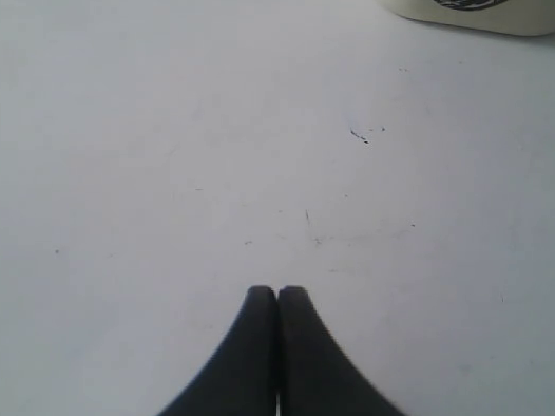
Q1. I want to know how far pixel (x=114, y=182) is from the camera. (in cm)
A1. 28.3 cm

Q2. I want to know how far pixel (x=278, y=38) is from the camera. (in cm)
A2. 38.0 cm

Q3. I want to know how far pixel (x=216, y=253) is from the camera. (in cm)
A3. 25.4 cm

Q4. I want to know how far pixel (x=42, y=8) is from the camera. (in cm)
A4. 40.0 cm

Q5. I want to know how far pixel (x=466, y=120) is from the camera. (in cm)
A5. 32.4 cm

